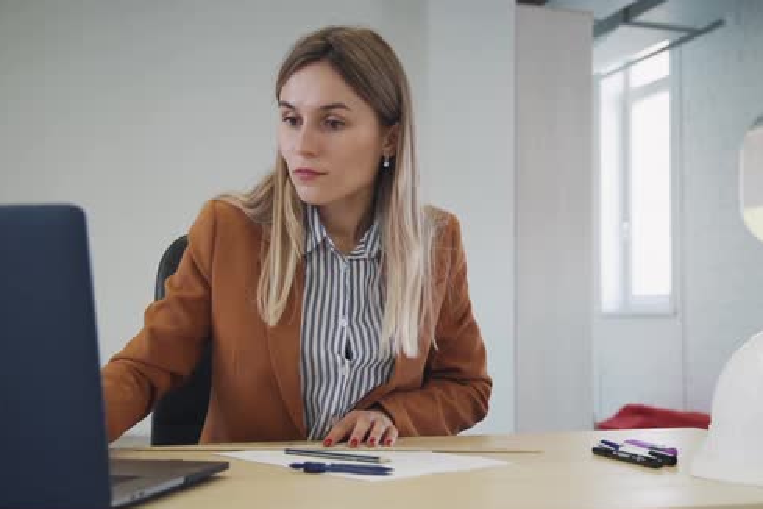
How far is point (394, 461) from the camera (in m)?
1.02
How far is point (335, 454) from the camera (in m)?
1.05
